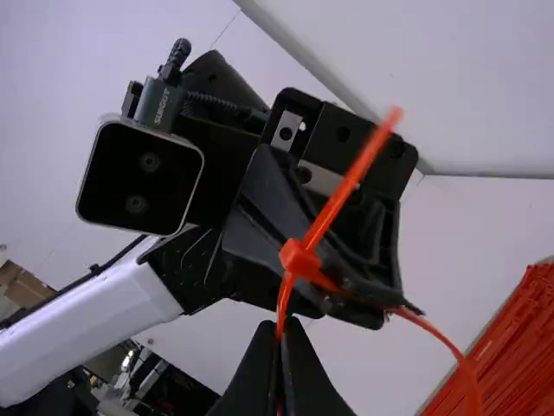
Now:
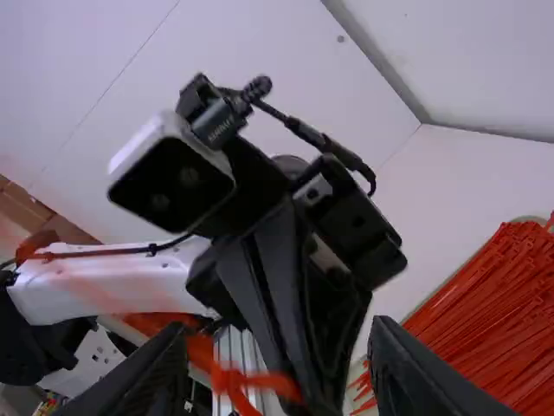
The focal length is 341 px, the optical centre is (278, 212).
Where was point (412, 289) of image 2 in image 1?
[442, 349]
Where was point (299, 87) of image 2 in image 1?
hidden
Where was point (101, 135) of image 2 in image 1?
hidden
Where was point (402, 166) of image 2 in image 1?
[410, 219]
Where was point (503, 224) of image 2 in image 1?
[529, 267]
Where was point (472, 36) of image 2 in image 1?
[458, 88]
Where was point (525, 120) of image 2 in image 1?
[527, 161]
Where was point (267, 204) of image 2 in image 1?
moved
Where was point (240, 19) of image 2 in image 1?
hidden
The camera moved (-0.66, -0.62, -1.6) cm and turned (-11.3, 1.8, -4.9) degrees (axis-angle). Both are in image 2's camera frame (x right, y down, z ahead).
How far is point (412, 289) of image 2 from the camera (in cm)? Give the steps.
Match in image 1: (442, 349)
Lens distortion: small
Corrected for the turn = (442, 349) rotated by (11.3, -1.8, 4.9) degrees = (411, 286)
Parallax in y = 286 - 289 = -3 px, too small to triangulate
Depth ≈ 55.4 cm
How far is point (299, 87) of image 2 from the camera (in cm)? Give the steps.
Match in image 1: hidden, so can't triangulate
Depth ≈ 79.5 cm
